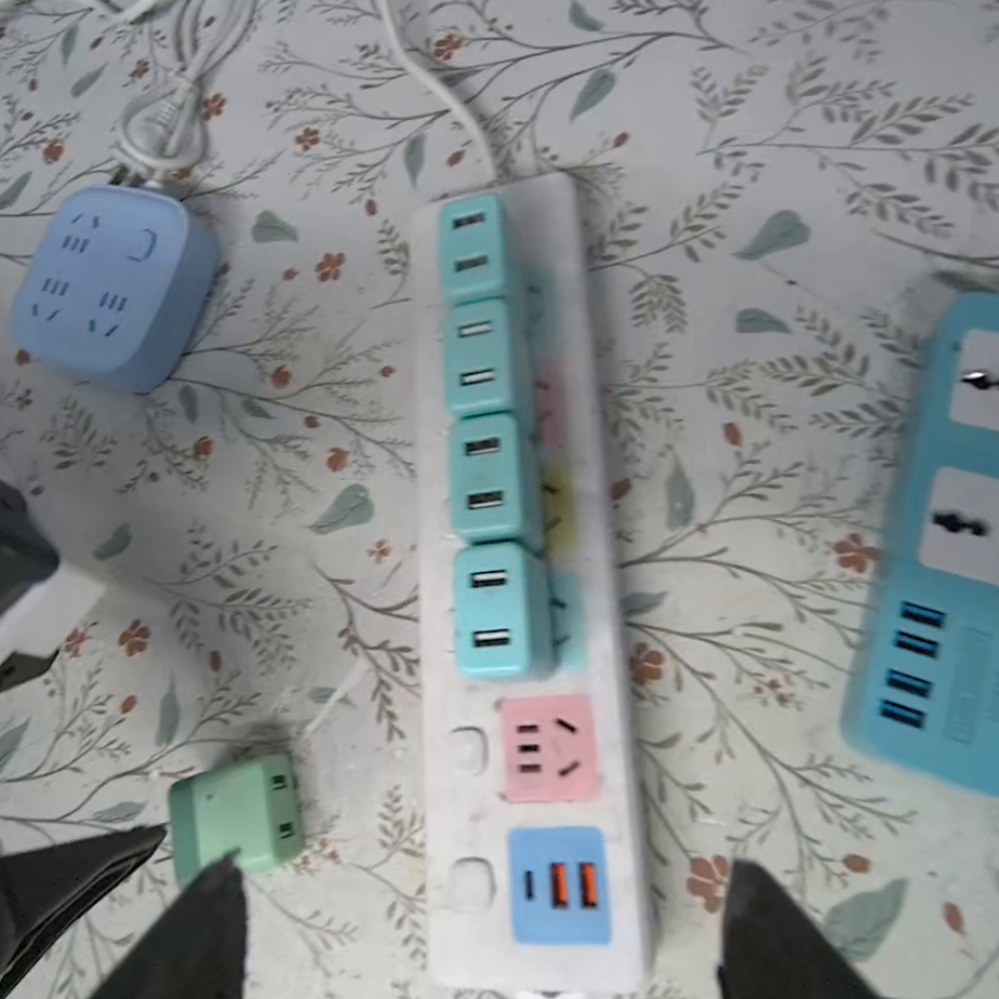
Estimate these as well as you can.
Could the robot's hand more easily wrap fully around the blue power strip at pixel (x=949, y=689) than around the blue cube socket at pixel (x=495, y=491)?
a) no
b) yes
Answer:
a
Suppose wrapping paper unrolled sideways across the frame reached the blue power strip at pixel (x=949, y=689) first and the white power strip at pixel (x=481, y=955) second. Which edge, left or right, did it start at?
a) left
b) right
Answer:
b
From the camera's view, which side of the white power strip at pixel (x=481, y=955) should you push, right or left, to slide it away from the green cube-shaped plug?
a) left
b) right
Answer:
a
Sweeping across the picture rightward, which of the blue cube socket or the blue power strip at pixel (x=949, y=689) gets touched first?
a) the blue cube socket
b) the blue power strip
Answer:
a
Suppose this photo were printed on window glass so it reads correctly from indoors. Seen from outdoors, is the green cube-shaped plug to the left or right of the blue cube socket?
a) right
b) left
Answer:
a
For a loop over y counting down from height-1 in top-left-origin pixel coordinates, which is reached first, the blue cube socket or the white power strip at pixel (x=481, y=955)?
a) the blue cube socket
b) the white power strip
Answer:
b
